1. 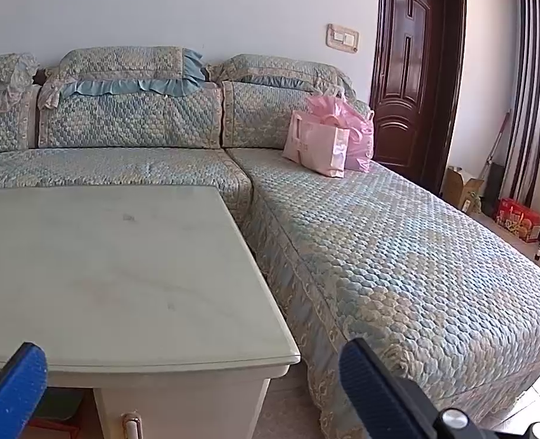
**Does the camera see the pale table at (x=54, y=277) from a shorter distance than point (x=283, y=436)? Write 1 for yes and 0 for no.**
1

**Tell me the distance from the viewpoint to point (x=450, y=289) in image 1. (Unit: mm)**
about 809 millimeters

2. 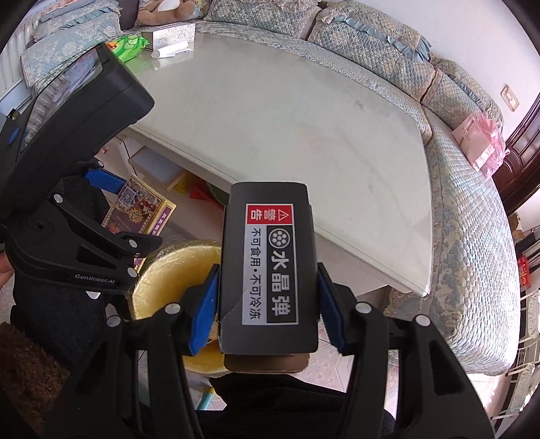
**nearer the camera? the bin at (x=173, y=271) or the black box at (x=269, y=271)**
the black box

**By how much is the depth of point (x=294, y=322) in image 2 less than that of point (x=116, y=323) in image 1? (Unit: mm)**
364 millimeters

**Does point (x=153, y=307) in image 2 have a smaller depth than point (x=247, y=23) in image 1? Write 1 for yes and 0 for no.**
1

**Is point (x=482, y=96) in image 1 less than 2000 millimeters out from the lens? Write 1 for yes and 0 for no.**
0

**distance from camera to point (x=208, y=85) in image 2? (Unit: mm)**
about 387 millimeters

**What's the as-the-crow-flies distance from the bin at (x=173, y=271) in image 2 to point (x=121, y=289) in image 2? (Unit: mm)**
about 337 millimeters

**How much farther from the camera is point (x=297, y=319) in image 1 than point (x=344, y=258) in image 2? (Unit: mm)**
659 millimeters

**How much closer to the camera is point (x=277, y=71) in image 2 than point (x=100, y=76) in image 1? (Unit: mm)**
1100 millimeters

